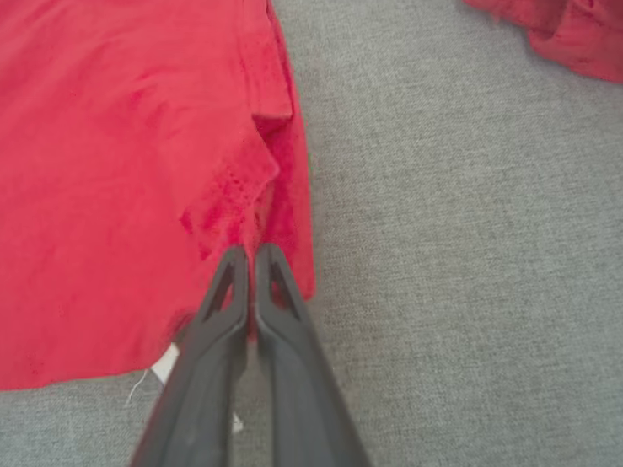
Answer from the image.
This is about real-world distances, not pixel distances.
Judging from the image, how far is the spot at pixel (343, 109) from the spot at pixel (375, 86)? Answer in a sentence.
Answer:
Measured in 3D, the distance from the spot at pixel (343, 109) to the spot at pixel (375, 86) is 1.8 cm.
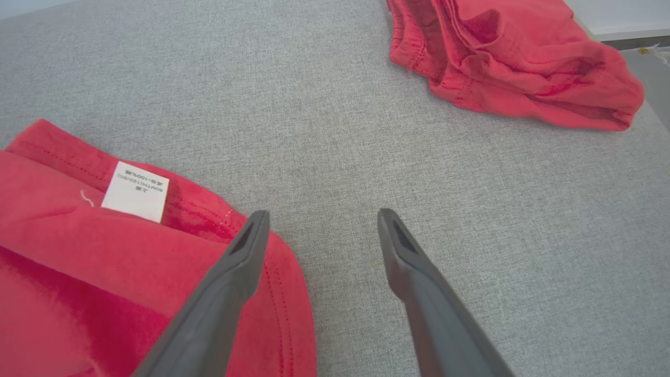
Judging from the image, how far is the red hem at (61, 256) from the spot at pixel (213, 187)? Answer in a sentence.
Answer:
Measured in 3D, the distance from the red hem at (61, 256) to the spot at pixel (213, 187) is 7.8 cm.
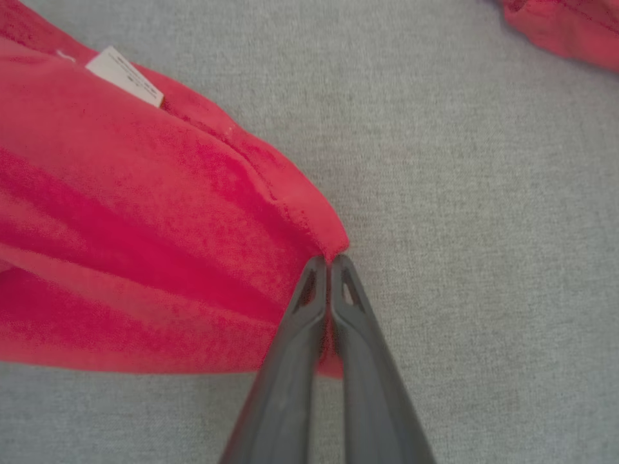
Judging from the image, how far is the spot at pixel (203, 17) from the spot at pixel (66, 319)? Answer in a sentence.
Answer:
Measured in 3D, the distance from the spot at pixel (203, 17) to the spot at pixel (66, 319) is 16.1 cm.
